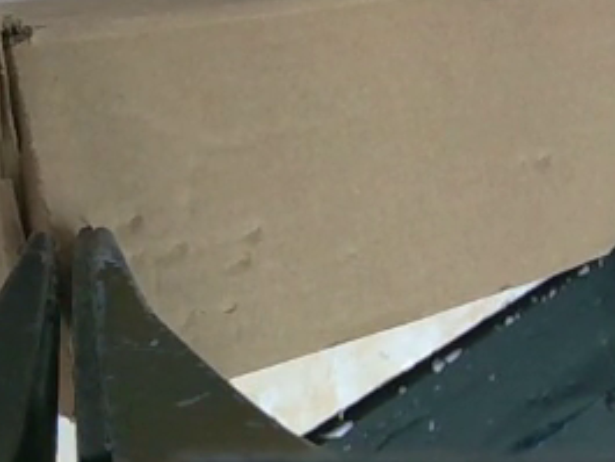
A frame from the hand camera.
Measured from the camera, the box at pixel x=418, y=126 is 18.9 centimetres away.
Measured from the camera, the spot at pixel x=254, y=393 is 41.1 centimetres away.
Measured from the camera, the spot at pixel x=161, y=367 is 9.4 centimetres away.
Measured from the camera, the spot at pixel x=61, y=145 is 14.6 centimetres away.
Measured from the camera, the spot at pixel x=244, y=15 is 16.5 centimetres away.
Measured from the camera, the spot at pixel x=585, y=286 is 52.7 centimetres away.
The spot at pixel x=163, y=149 is at a depth of 15.7 centimetres.
